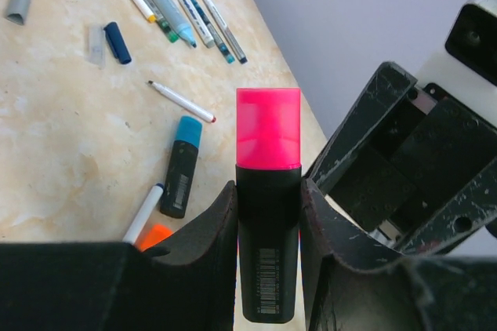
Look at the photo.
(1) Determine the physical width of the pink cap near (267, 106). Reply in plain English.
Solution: Something like 2.6 cm.
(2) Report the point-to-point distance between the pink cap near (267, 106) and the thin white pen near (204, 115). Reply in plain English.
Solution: Around 26.7 cm.
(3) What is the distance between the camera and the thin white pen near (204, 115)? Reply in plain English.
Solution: The thin white pen near (204, 115) sits about 38.8 cm away.
